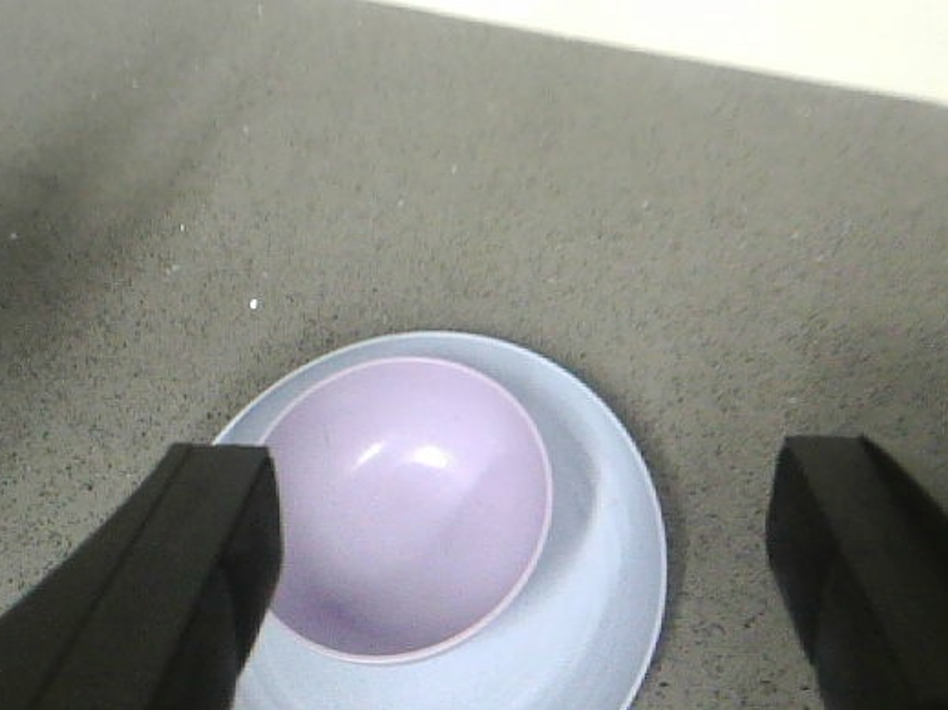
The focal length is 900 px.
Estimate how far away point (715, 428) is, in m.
0.456
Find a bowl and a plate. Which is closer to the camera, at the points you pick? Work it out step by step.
Bowl: pixel (411, 464), depth ≈ 43.2 cm
Plate: pixel (561, 661), depth ≈ 38.2 cm
Compare the depths: 38.2 < 43.2
Closer to the camera: plate
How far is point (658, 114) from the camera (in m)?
0.600
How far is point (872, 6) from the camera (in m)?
0.561
